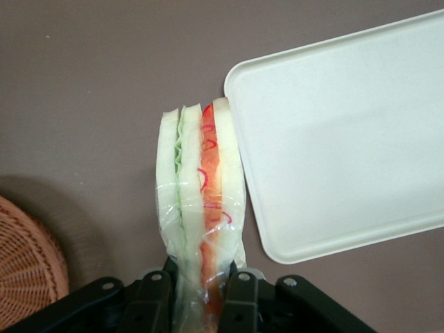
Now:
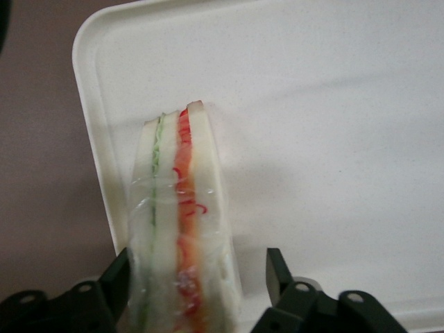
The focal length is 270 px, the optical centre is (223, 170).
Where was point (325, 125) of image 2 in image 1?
[363, 115]
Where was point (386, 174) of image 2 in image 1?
[401, 139]
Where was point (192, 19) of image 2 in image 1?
[286, 62]
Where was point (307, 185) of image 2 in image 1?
[357, 149]
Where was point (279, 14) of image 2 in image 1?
[333, 57]
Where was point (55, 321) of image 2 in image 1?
on the gripper
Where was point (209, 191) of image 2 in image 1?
moved
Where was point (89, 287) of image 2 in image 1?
on the gripper
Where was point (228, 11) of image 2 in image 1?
[306, 57]
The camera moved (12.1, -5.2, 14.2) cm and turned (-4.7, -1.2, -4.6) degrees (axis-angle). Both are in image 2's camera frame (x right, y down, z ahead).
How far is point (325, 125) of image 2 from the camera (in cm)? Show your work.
Match in image 1: (363, 115)
Lens distortion: small
Corrected for the turn = (363, 115) rotated by (4.7, 1.2, 4.6) degrees = (378, 103)
Disparity in x = 378 - 325 = 53 px
Pixels from centre = 378 - 223 = 155 px
Depth = (focal length * move right - pixels from centre * move ahead) / disparity = (270 * 12.1 - 155 * 14.2) / 53 = (3267 - 2201) / 53 = 1066 / 53 = 20.1 cm
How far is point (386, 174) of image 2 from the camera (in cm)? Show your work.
Match in image 1: (401, 139)
Lens distortion: small
Corrected for the turn = (401, 139) rotated by (4.7, 1.2, 4.6) degrees = (414, 131)
Disparity in y = 131 - 174 = -43 px
Pixels from centre = 131 - 170 = -39 px
Depth = (focal length * move down - pixels from centre * move ahead) / disparity = (270 * (-5.2) - (-39) * 14.2) / (-43) = (-1404 - (-553.8)) / (-43) = -850.2 / (-43) = 19.8 cm
